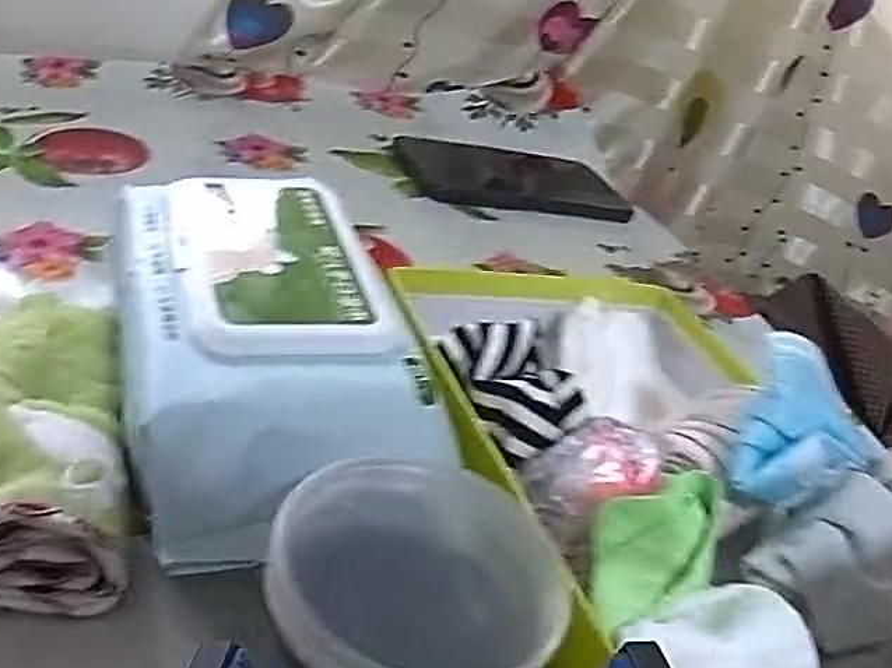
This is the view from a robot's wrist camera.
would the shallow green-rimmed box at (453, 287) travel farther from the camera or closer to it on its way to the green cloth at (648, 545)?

closer

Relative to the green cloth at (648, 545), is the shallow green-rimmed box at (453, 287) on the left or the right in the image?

left

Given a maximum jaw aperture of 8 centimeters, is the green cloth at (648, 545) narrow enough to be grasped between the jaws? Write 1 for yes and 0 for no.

1

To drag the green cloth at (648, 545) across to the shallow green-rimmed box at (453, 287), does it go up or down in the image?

up

